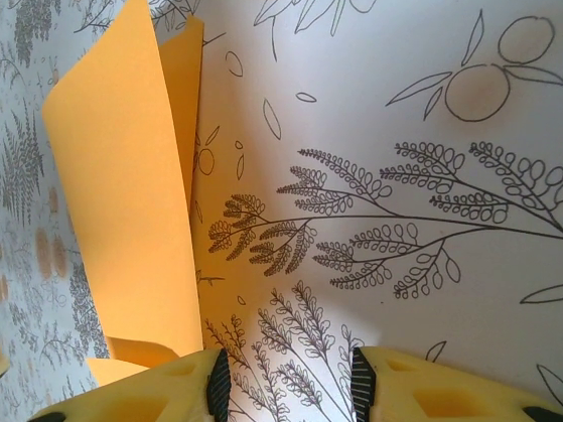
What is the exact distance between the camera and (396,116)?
8.5cm

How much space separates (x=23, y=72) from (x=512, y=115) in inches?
13.30

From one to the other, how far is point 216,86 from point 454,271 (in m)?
0.09

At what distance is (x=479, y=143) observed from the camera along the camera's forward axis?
7.4 cm

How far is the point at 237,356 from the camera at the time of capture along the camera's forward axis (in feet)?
0.44

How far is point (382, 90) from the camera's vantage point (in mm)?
87

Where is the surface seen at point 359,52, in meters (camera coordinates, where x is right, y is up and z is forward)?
(0.018, 0.037, 0.091)

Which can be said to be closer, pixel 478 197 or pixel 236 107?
pixel 478 197

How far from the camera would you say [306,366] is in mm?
111

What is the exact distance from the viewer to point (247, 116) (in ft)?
0.39

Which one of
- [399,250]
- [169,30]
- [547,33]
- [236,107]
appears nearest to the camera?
[547,33]

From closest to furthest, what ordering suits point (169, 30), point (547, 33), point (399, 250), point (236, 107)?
point (547, 33) < point (399, 250) < point (236, 107) < point (169, 30)

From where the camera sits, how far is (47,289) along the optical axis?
0.986ft

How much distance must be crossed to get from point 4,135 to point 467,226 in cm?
41.5

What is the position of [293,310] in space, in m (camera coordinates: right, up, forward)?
(0.003, -0.029, 0.113)

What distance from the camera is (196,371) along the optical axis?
77 millimetres

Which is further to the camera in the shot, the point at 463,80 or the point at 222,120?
the point at 222,120

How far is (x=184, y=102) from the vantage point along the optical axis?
0.14 metres

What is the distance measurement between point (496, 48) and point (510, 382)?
0.204ft

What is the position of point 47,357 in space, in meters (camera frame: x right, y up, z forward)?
(-0.190, -0.119, 0.318)

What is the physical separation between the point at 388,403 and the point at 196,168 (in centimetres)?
10.2

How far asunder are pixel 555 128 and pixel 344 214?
4.7cm
